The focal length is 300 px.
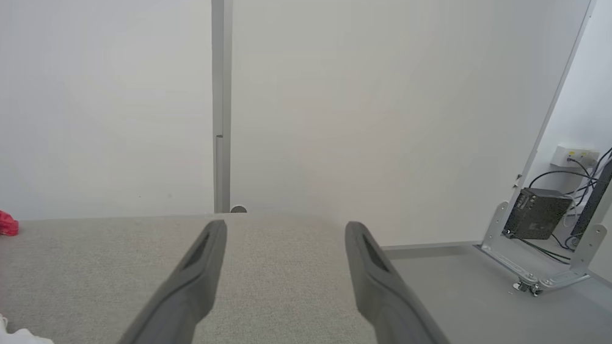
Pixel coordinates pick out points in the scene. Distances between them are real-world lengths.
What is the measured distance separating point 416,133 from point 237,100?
44.1 centimetres

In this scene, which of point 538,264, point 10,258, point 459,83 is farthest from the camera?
point 538,264

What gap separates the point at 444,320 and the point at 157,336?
86.4 cm

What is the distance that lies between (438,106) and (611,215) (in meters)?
0.553

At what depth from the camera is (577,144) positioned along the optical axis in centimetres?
118.1

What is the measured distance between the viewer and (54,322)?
236 millimetres

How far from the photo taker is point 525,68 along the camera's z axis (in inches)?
30.74

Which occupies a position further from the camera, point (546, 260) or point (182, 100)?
point (546, 260)

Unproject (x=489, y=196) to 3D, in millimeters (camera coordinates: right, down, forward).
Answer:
(542, 72, 925)

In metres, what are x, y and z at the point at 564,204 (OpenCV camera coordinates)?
(0.931, 0.116, 1.127)

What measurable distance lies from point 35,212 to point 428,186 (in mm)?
920

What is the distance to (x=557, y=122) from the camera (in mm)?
1116

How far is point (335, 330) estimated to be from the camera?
0.279m

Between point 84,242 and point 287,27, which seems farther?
point 287,27

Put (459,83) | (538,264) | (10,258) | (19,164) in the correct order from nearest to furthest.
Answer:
(10,258) → (19,164) → (459,83) → (538,264)

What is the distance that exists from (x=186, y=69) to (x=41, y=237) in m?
0.358

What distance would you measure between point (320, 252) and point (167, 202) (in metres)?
0.400

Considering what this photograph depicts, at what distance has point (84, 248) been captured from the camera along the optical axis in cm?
32.9

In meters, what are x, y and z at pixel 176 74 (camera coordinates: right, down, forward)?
(-0.241, -0.182, 0.541)

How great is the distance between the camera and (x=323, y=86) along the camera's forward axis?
0.644 m

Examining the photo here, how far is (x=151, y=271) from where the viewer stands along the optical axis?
30.6cm

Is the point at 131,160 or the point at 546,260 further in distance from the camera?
the point at 546,260

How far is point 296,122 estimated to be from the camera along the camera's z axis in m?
0.656
